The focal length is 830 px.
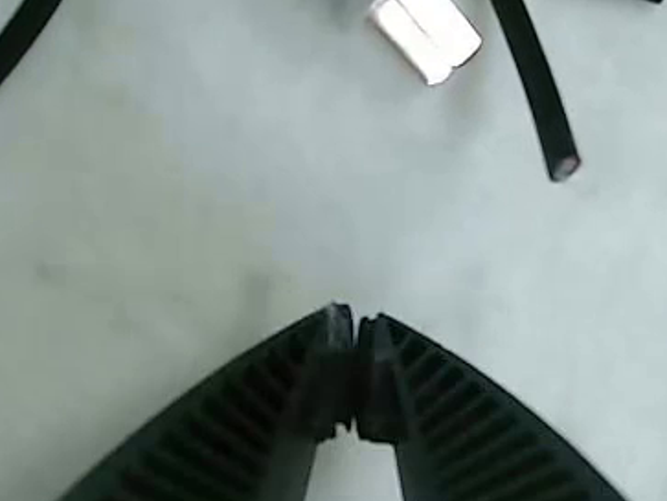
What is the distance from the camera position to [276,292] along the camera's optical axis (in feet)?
0.449

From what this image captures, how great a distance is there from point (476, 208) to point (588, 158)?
21 millimetres

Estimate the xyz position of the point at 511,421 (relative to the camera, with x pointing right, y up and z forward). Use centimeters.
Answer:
(2.3, -2.2, 10.6)

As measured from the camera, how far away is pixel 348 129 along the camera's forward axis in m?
0.139

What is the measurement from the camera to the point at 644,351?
13.4 cm

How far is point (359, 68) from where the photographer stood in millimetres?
139

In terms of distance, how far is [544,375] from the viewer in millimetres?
135

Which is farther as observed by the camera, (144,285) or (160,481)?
(144,285)

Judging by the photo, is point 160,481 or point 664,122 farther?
point 664,122

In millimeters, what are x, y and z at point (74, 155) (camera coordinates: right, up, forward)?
(-42, 16, 140)

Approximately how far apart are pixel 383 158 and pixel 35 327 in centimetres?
6.2

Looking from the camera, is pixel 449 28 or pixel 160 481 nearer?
pixel 160 481

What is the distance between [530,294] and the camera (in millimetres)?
136

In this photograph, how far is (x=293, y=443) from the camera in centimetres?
10.7

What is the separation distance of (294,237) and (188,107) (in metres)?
0.028

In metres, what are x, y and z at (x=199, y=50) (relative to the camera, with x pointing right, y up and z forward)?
(-0.022, 0.033, 0.140)

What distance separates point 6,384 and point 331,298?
0.174ft

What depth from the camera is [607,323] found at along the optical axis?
135 mm

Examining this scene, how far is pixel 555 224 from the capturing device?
0.136 metres

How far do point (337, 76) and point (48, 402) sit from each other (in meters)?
0.070
